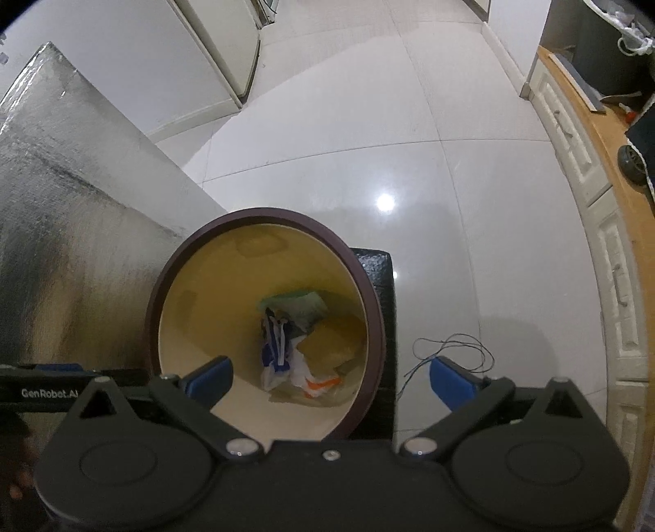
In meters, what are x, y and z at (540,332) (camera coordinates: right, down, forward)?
(0.541, 0.128, 0.663)

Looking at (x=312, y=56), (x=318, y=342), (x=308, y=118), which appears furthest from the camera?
(x=312, y=56)

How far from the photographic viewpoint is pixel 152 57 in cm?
66.6

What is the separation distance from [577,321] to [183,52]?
1.456 metres

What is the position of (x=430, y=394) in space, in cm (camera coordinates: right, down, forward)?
(23.8, 27.3, 69.4)

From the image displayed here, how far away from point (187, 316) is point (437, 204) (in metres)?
0.696

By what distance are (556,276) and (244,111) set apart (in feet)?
3.966

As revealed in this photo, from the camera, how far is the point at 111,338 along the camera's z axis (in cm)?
32.7

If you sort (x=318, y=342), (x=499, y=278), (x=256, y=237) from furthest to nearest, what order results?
(x=499, y=278) > (x=318, y=342) > (x=256, y=237)

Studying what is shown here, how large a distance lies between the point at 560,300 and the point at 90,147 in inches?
41.31

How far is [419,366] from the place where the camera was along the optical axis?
2.342 ft

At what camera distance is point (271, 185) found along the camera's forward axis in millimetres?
904

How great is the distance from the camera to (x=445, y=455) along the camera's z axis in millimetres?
55

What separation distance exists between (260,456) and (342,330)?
15.62 inches

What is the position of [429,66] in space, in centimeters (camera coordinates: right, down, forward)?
(36.2, -83.5, 90.6)

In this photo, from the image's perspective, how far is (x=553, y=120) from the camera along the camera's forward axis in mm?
680

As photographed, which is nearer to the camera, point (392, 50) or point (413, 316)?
point (413, 316)

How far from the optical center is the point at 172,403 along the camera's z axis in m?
0.068

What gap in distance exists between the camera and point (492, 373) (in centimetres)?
67.2

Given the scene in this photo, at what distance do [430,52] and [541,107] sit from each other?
0.502 meters

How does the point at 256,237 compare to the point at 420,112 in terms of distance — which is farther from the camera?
the point at 420,112

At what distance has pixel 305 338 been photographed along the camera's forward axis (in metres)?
0.441

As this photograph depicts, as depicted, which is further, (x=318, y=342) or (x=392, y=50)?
(x=392, y=50)
